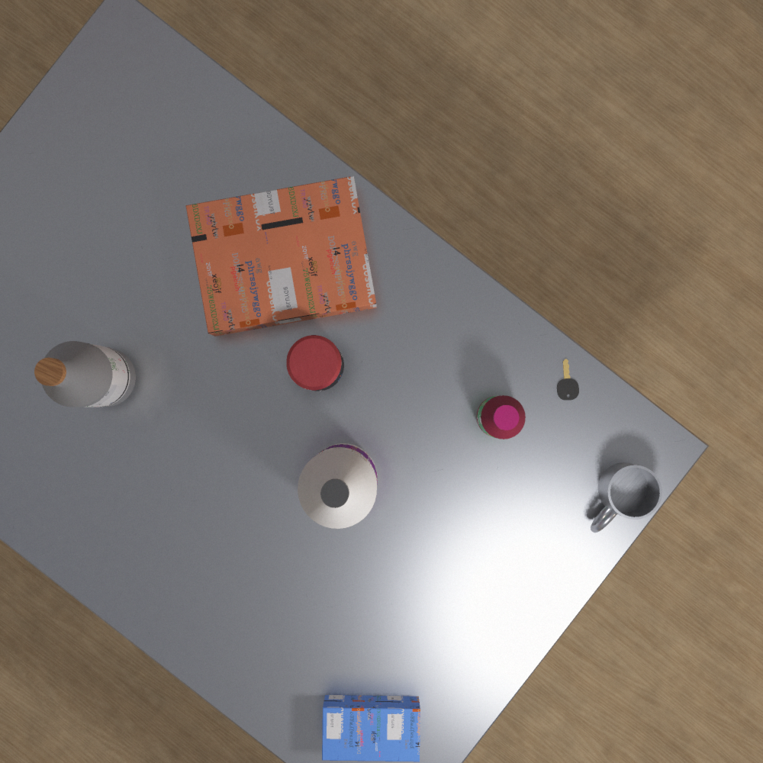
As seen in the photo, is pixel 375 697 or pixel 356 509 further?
pixel 375 697

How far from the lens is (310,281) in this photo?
5.466 ft

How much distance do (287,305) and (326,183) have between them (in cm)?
15.8

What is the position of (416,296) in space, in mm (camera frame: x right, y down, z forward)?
(46, -109, 1739)

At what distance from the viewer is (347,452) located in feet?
4.919

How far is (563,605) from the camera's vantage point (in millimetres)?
1732

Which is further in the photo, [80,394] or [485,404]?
[485,404]

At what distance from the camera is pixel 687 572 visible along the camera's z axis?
2431mm

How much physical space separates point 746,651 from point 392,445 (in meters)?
1.027

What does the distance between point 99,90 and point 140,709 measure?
118.3 centimetres

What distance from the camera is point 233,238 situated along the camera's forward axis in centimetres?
166.7

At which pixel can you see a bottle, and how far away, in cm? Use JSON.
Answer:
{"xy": [338, 486], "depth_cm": 142.4}

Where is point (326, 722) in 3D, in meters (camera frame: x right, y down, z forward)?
(-0.068, 0.417, 1.657)

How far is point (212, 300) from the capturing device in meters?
1.666

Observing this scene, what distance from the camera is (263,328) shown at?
173.8 cm

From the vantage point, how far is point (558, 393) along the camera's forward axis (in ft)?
5.687

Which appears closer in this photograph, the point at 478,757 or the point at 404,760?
the point at 404,760

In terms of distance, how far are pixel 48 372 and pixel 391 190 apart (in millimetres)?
1124
